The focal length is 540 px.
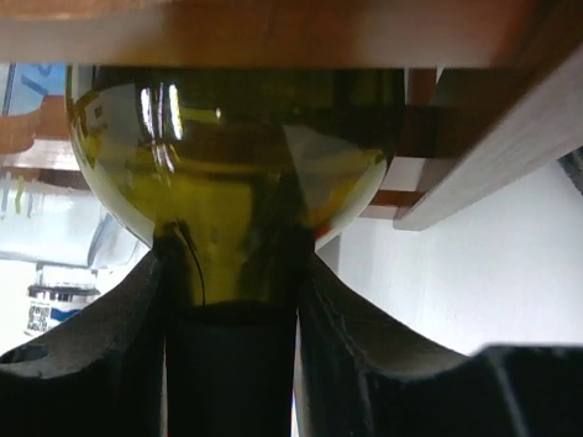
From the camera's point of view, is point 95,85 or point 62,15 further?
point 95,85

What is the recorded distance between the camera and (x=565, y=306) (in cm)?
27.9

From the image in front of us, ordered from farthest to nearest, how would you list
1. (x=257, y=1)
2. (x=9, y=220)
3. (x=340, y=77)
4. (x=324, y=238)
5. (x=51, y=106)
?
(x=9, y=220) > (x=51, y=106) > (x=324, y=238) > (x=340, y=77) > (x=257, y=1)

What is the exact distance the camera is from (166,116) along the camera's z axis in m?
0.093

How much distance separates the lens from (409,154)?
151mm

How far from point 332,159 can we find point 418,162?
0.061m

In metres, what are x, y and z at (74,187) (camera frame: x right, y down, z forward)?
(-0.093, -0.013, 0.220)

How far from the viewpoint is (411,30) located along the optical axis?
2.64 inches

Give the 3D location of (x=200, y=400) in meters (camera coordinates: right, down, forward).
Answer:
(-0.019, 0.037, 0.108)

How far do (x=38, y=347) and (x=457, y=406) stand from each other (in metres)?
0.057

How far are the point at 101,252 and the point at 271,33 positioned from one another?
18.8cm

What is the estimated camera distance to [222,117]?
0.301 feet

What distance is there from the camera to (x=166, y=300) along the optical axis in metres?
0.113

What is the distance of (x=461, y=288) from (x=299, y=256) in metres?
0.193

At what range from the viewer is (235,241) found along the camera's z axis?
0.105m

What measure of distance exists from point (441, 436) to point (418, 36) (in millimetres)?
47

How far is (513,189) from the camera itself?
0.286m

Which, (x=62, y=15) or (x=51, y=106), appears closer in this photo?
(x=62, y=15)

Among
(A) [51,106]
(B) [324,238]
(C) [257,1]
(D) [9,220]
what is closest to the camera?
(C) [257,1]

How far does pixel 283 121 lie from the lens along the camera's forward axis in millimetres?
93

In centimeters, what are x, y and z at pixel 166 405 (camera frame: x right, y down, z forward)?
(-2.7, 4.0, 11.5)

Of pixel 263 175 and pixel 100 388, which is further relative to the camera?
pixel 263 175
